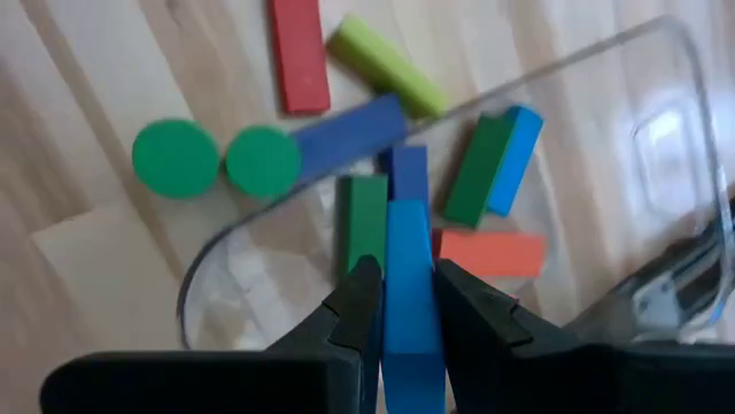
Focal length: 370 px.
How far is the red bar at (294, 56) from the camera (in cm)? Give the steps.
True span ≈ 2.7 cm
Edge pixels: (274, 59), (325, 53)
Apparent span = √((325 − 274)² + (59 − 53)²) = 51 px
Depth = focal length × true span / apparent span = 370 × 2.7 / 51 = 19.6 cm
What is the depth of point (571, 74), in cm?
29.0
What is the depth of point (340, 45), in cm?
20.3
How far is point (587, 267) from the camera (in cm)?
32.0
